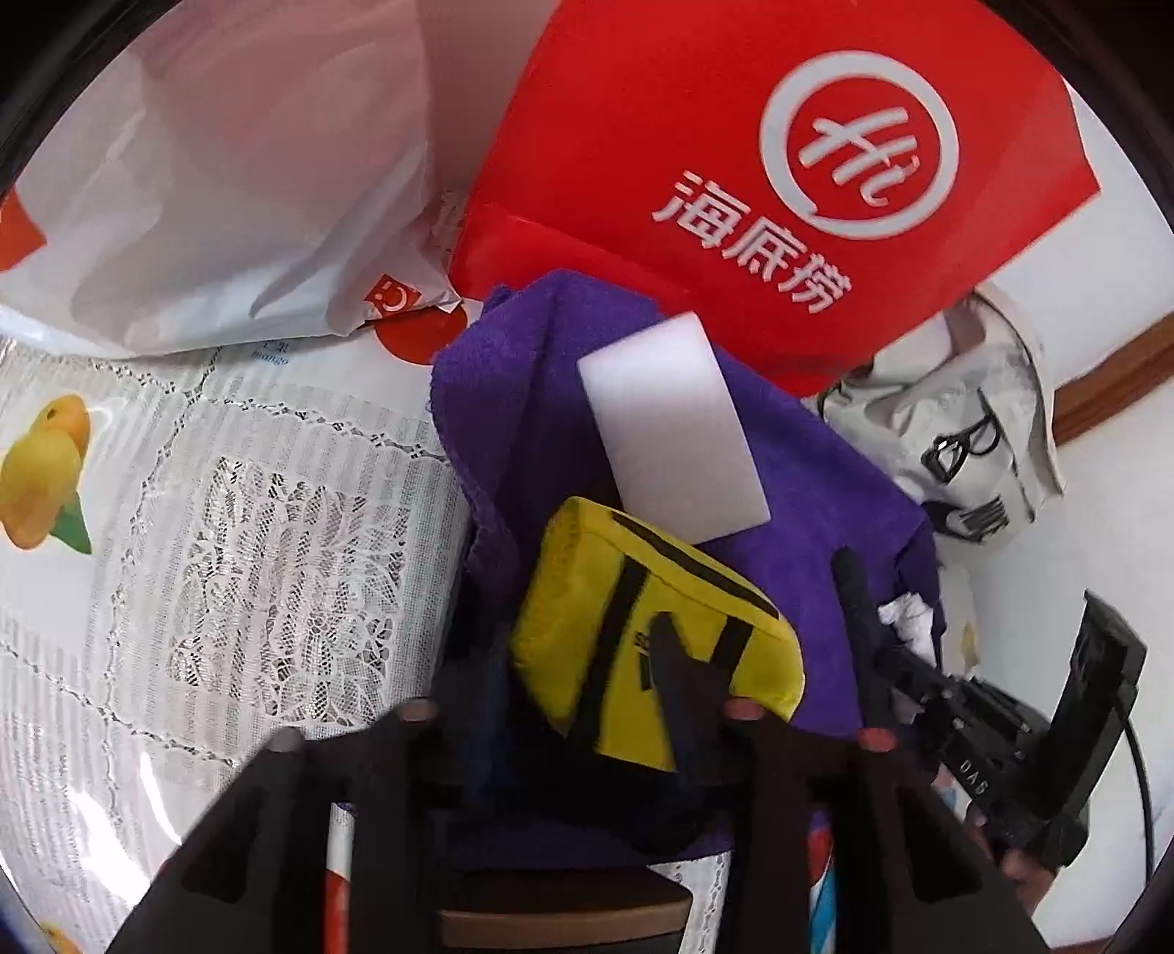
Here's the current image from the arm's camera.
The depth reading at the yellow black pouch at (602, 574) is 128 millimetres.
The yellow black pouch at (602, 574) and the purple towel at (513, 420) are 54 millimetres apart.
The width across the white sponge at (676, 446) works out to 49 millimetres.
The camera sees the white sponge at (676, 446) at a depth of 156 millimetres.
